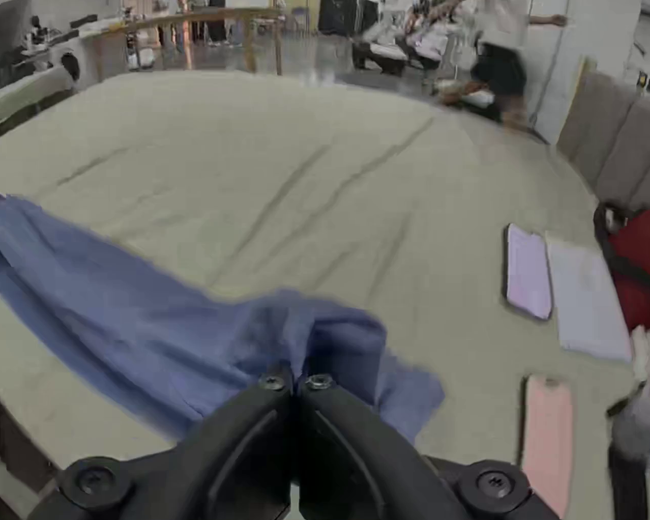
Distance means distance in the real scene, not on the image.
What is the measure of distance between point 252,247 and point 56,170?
499mm

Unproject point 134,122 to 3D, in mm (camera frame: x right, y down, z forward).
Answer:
(-468, -337, 553)

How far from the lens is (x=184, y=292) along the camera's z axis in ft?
0.860

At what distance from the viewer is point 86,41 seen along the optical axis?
4.600 feet

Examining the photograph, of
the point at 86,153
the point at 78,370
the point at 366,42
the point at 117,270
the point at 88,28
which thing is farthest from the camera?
the point at 366,42

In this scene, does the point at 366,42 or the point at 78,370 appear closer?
the point at 78,370

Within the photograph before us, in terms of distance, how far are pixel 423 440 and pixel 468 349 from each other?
10.5 cm

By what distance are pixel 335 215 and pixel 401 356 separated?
7.92 inches

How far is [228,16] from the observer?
1.312m

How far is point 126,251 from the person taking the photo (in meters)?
0.287

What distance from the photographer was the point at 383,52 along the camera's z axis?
9.273ft

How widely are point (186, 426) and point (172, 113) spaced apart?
71.1cm

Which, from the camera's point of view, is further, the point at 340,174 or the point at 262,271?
the point at 340,174

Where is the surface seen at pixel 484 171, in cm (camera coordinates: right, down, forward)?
(33.6, -17.7, 52.8)

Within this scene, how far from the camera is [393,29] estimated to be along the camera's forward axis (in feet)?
9.584

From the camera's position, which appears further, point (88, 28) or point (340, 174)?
point (88, 28)

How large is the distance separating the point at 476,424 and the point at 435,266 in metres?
0.186

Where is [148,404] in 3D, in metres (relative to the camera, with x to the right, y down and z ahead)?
(-0.132, 0.113, 0.176)

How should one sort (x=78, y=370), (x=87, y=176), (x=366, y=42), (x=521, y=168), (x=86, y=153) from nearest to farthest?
(x=78, y=370) < (x=87, y=176) < (x=86, y=153) < (x=521, y=168) < (x=366, y=42)

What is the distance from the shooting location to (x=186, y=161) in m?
0.439

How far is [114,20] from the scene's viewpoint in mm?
1469

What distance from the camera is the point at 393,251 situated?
345mm

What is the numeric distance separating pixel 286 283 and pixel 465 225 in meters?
0.279
